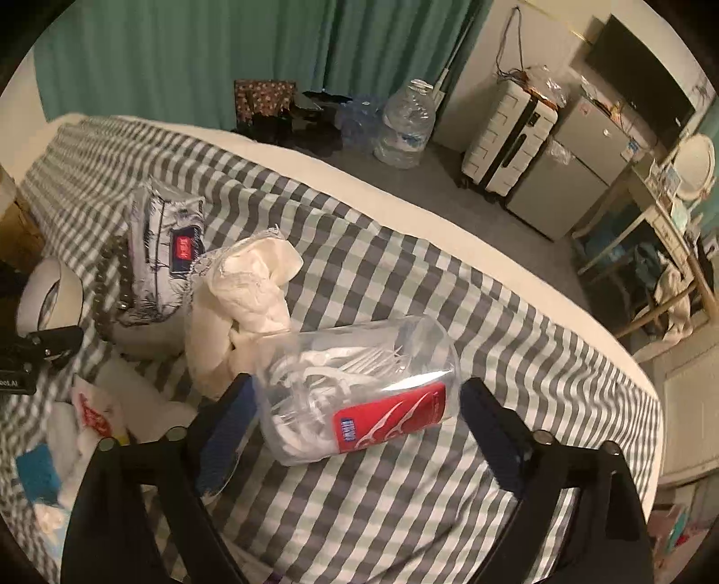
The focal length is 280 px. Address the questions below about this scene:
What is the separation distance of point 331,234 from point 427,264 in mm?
57

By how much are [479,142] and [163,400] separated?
1347mm

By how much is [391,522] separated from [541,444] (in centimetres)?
9.3

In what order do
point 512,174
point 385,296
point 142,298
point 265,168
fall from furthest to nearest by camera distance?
point 512,174, point 265,168, point 385,296, point 142,298

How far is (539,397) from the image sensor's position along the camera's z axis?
0.136 metres

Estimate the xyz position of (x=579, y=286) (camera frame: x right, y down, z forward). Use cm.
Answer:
(116.6, -7.3, 113.8)

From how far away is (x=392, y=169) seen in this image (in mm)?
1184

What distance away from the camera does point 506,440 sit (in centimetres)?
6.9

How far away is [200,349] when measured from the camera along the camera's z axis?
0.106 meters

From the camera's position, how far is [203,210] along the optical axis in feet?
0.510

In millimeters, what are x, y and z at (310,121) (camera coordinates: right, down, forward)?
(-258, -913, 1179)

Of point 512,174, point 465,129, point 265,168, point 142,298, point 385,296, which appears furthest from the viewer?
point 465,129

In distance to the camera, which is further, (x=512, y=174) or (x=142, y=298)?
(x=512, y=174)

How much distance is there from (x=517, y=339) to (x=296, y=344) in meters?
0.122

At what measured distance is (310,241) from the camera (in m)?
0.154

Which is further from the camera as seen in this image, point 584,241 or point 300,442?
point 584,241

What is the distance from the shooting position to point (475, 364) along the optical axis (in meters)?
0.138

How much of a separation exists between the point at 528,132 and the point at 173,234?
1.291 meters

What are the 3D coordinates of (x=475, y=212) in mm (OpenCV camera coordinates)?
(539, -412, 1180)

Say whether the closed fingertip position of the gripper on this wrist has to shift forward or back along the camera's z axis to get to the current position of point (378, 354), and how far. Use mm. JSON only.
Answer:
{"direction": "back", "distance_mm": 22}

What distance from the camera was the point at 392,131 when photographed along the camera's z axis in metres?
1.041

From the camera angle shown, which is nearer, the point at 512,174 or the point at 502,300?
the point at 502,300

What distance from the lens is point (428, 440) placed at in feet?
0.411

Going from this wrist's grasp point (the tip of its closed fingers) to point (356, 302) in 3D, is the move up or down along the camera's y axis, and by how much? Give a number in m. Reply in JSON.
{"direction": "up", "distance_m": 0.035}

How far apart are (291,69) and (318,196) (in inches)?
65.75

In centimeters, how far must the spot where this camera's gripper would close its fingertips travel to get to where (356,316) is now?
3.1

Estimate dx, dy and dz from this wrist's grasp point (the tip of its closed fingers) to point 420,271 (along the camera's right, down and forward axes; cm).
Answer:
(3.1, -5.2, 1.7)
